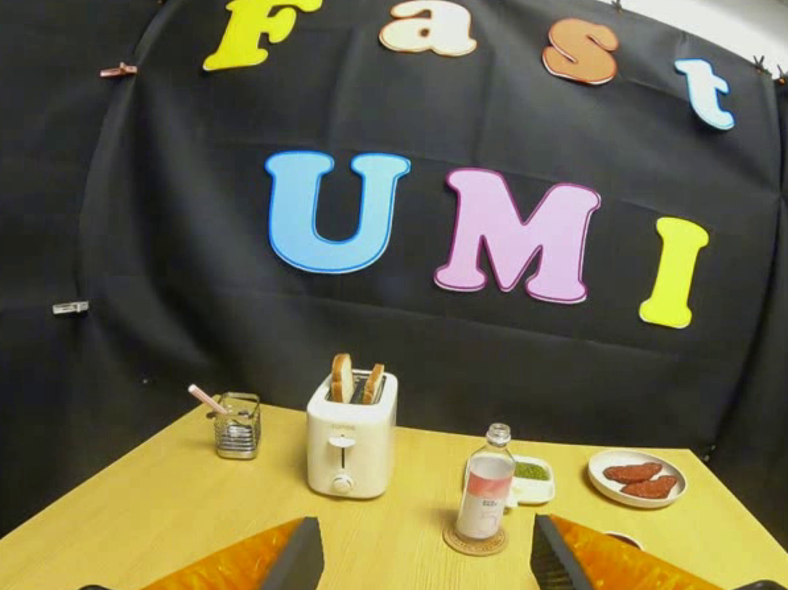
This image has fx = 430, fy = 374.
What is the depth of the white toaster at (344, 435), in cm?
59.6
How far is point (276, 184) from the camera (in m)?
0.82
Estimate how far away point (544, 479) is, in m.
0.69
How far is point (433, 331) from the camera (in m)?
0.93
